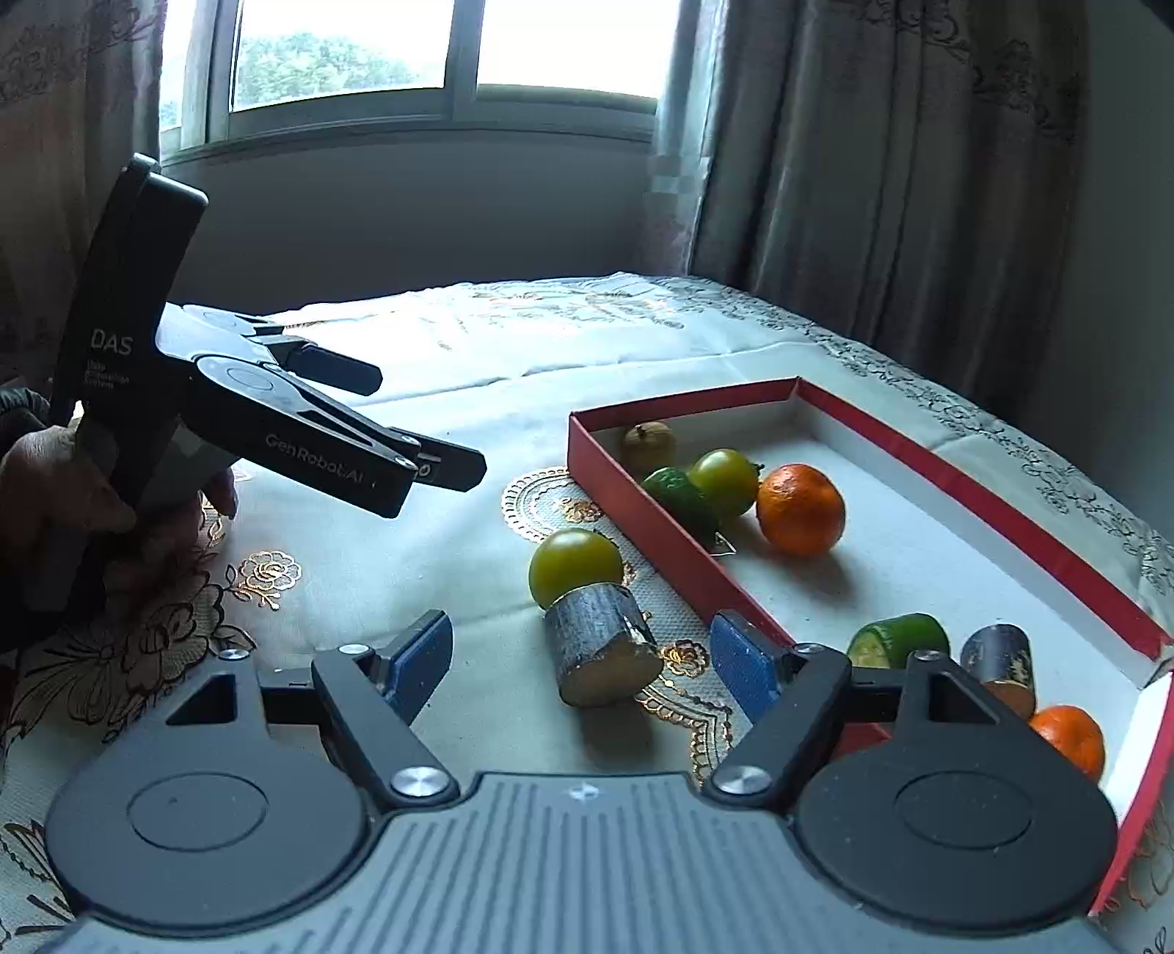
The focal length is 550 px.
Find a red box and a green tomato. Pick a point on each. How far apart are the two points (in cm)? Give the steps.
Red box: pixel (646, 514), depth ≈ 22.7 cm
Green tomato: pixel (577, 566), depth ≈ 19.9 cm
Difference in the image plane ≈ 3.4 cm
Depth difference = 22.7 - 19.9 = 2.8 cm
Total distance = √(difference in the image plane² + depth difference²) = √(3.4² + 2.8²) = 4.4 cm
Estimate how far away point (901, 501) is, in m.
0.292
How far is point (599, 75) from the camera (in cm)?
78.3
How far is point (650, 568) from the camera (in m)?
0.238
